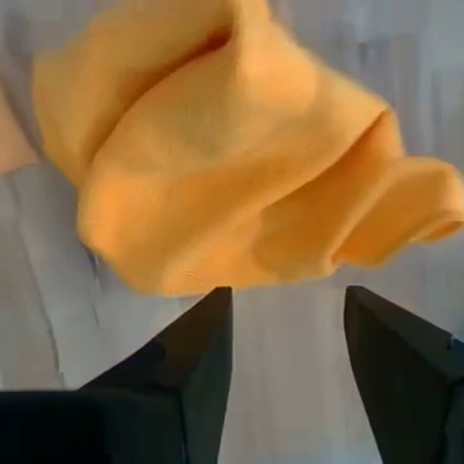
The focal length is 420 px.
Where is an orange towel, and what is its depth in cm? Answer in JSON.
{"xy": [228, 154], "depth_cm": 18.4}
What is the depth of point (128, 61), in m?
0.156
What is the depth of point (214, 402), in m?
0.081
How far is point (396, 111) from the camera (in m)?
0.261
